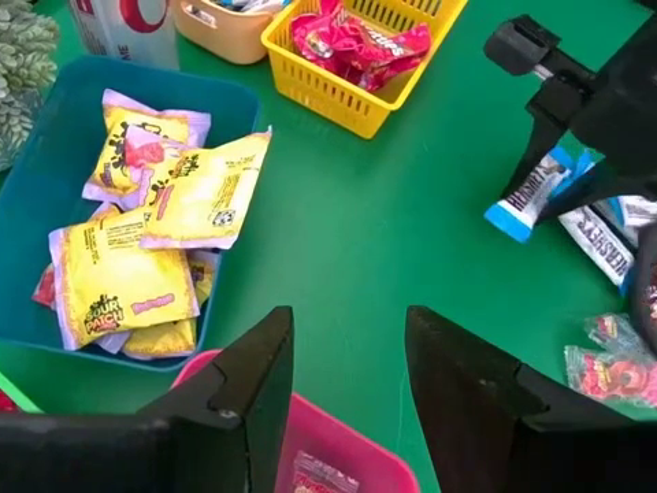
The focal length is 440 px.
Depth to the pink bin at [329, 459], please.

~24.6 cm

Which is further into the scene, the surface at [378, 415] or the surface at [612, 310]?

The surface at [612, 310]

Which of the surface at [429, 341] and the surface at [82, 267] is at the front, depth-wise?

The surface at [429, 341]

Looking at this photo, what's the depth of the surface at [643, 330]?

~32.1 cm

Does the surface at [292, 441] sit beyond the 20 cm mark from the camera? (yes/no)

Yes

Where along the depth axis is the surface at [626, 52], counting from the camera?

~24.0 cm

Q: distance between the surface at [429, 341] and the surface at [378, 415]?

~21.2 cm

